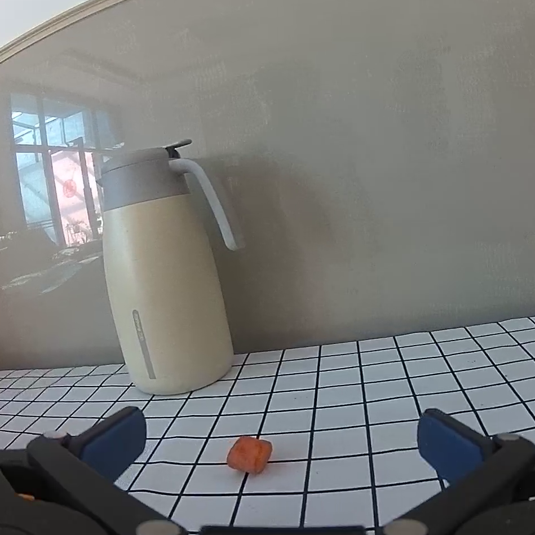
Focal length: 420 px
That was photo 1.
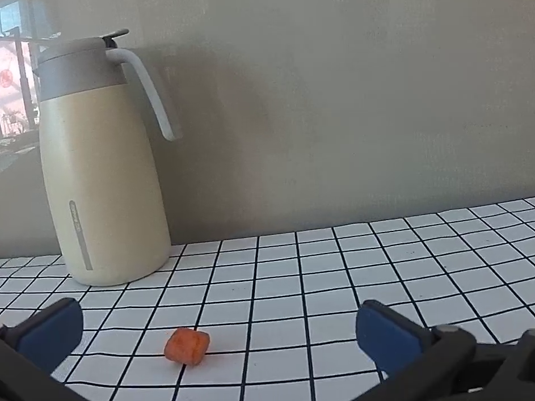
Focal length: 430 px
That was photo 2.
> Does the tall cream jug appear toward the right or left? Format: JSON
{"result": "left"}
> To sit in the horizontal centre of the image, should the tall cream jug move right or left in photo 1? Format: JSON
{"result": "right"}
